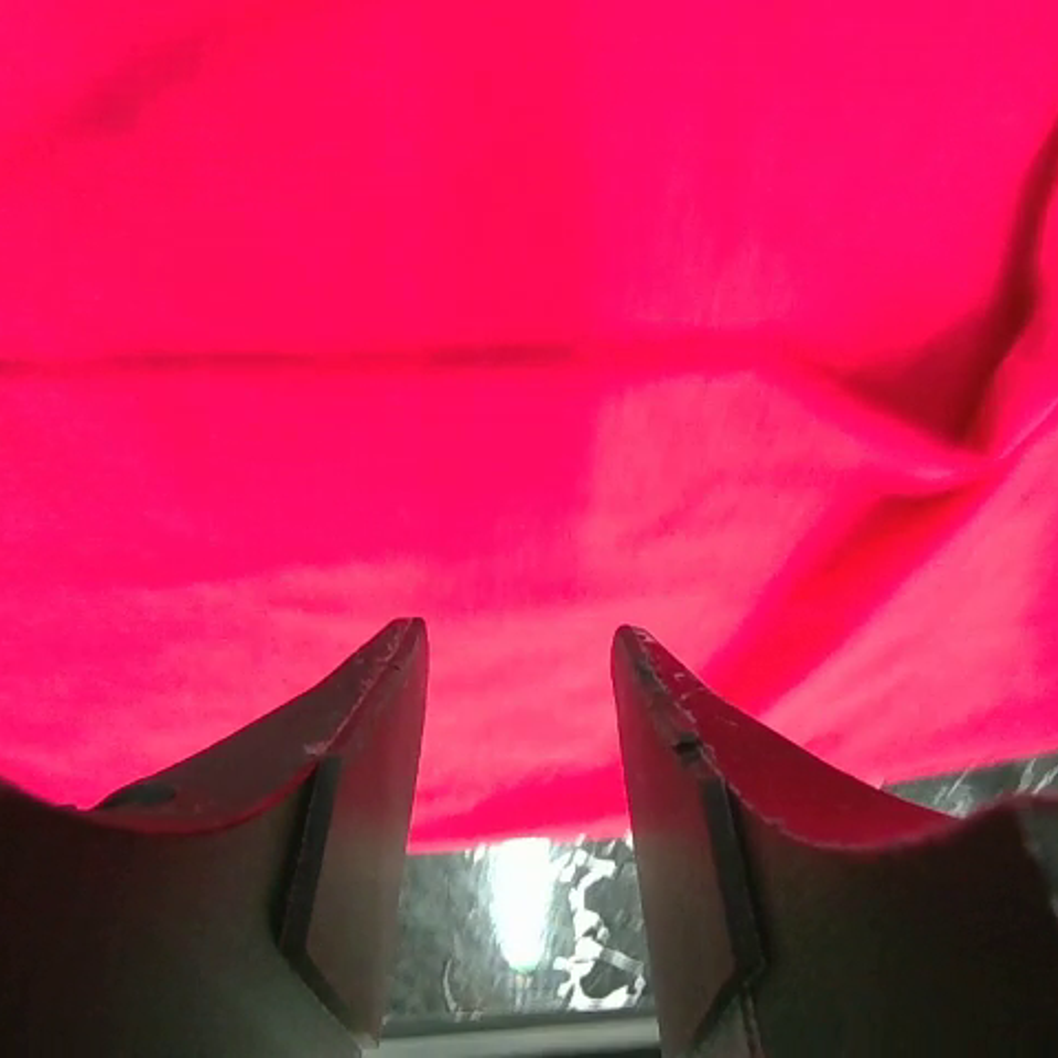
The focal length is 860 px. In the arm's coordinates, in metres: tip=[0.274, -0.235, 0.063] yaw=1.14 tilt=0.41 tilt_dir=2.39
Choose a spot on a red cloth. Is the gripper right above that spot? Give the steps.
Red cloth: at (783, 336)
Where the gripper would land: (492, 528)
Gap right in the image ≈ 0.061 m
Gap up in the image ≈ 0.041 m
Image right, in the arm's axes = (cos(yaw), sin(yaw)) = (cos(1.14), sin(1.14)) = (0.418, 0.909)
Image up, in the arm's axes = (-sin(yaw), cos(yaw)) = (-0.909, 0.418)
Move = gap right * image right + gap up * image up = 0.061 * (0.418, 0.909) + 0.041 * (-0.909, 0.418) = (-0.012, 0.073) m
Goal = tip + move = (0.274, -0.235) + (-0.012, 0.073) = (0.262, -0.162) m
Length of the move = sqrt((-0.012)^2 + 0.073^2) = 0.074 m
Lined up (within 0.02 m)? 0.074 >= 0.02, so no
